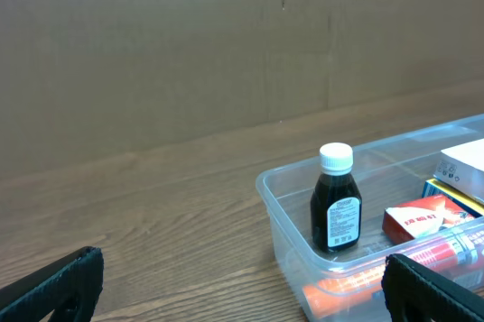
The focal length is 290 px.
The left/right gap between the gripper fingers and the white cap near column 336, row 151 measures 8.7 centimetres to the right.
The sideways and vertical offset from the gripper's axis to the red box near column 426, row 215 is 18.9 centimetres to the right and 10.9 centimetres down.
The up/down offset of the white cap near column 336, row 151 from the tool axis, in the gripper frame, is 3.9 centimetres down.
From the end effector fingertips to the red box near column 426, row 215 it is 27.9 centimetres.
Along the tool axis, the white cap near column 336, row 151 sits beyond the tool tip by 17.5 centimetres.
